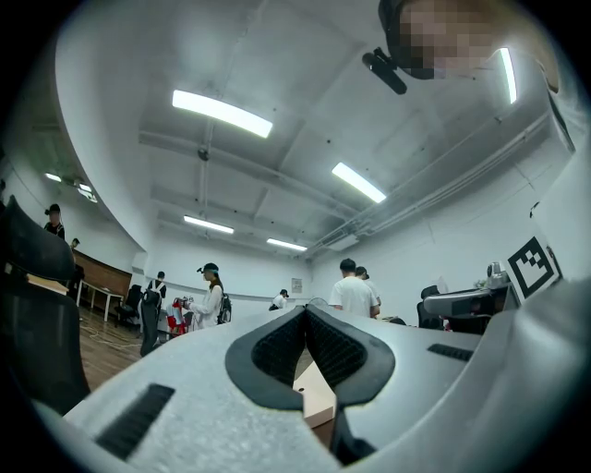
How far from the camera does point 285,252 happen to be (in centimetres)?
524.5

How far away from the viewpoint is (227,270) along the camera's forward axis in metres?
4.168

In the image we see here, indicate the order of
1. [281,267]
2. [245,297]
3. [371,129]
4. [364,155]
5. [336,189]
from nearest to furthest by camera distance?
1. [371,129]
2. [364,155]
3. [336,189]
4. [245,297]
5. [281,267]

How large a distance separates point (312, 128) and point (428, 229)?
3.199 m

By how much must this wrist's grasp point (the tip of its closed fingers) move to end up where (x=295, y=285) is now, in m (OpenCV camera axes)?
(-0.189, 1.778, 5.102)

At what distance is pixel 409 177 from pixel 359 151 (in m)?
1.586

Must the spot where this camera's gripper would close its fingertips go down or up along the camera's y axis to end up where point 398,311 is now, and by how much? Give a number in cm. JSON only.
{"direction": "down", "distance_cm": 169.2}

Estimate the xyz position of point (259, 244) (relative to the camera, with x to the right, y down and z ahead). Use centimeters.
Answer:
(-140.4, 23.8, 470.8)

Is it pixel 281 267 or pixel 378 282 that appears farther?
pixel 281 267

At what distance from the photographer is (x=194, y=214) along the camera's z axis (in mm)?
3201

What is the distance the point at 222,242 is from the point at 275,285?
7.877 feet

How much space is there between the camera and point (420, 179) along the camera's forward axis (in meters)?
2.618

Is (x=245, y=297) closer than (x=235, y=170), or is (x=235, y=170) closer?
(x=235, y=170)

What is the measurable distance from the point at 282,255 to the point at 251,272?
1362mm

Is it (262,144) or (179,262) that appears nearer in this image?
(262,144)

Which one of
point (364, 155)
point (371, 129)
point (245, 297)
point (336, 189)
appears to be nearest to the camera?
point (371, 129)

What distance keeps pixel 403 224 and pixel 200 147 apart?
471.1 cm

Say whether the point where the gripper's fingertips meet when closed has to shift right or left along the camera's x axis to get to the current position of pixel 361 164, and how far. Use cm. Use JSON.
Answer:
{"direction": "right", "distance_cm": 126.9}

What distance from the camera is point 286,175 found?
102.79 inches

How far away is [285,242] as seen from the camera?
398.8cm

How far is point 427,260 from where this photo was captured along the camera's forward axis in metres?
2.416

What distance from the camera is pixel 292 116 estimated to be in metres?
1.852

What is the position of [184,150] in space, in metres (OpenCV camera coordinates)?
(-2.181, -1.640, 1.913)

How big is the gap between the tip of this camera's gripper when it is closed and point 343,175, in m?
2.165

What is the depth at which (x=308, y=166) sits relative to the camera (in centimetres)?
268.6

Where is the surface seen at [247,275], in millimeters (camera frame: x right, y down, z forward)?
(-1796, 1286, 4426)

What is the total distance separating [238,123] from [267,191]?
183.4 cm
